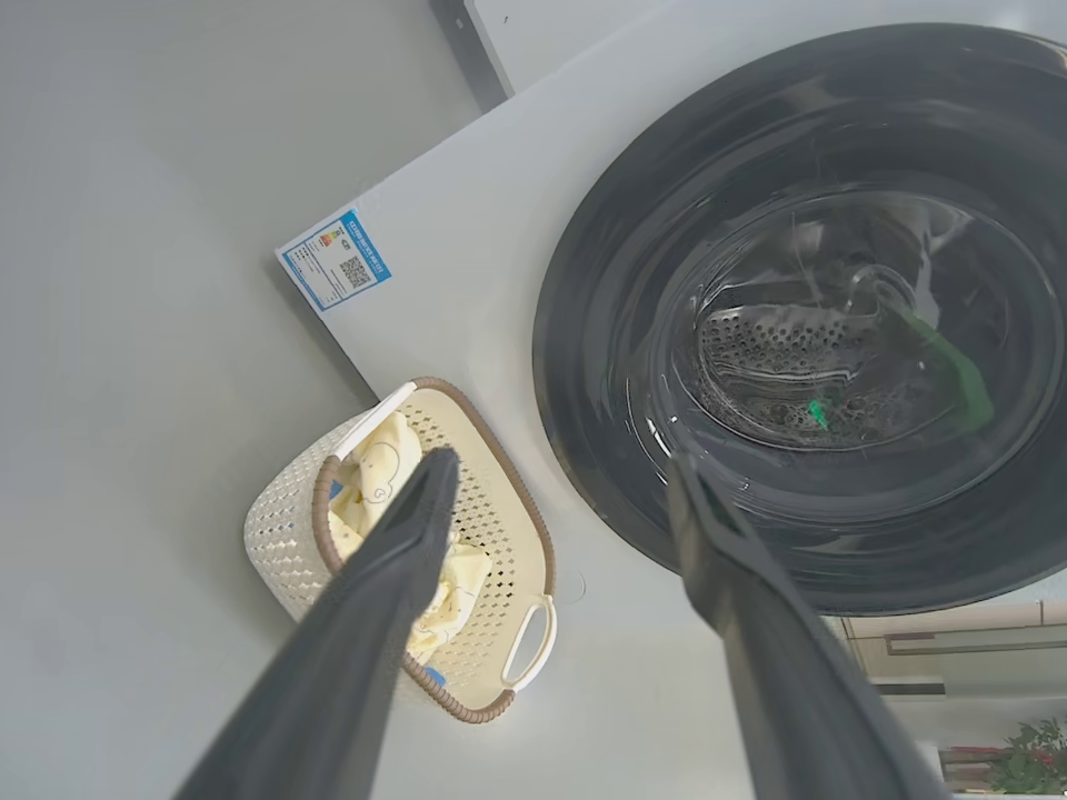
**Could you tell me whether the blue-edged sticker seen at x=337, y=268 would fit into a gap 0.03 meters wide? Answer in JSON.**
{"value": false}

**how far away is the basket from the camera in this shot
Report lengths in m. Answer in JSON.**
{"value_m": 0.613}

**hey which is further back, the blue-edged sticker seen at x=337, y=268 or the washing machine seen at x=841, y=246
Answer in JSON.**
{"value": "blue-edged sticker"}

